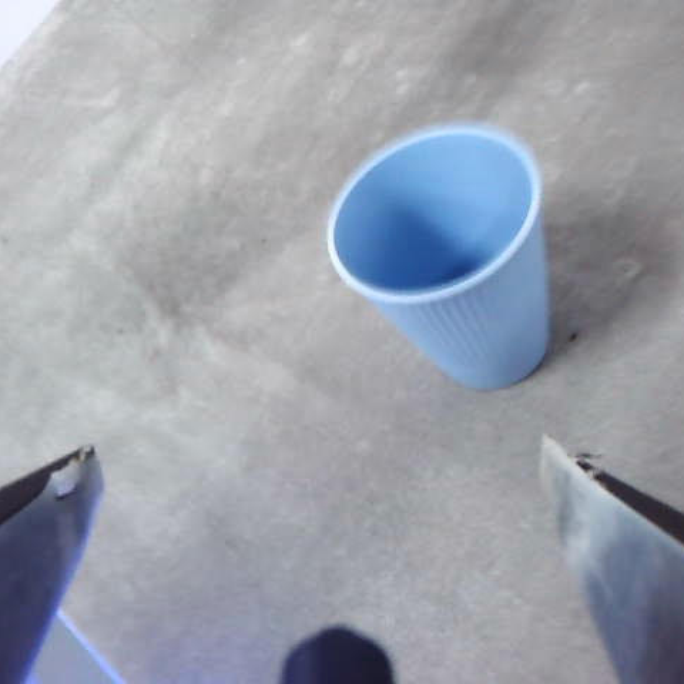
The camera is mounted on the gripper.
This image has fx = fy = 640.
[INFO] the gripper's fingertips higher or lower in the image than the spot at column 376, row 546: Higher.
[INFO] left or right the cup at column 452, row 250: Right.
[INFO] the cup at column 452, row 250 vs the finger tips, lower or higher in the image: Higher.
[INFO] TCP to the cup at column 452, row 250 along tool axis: 195 mm.
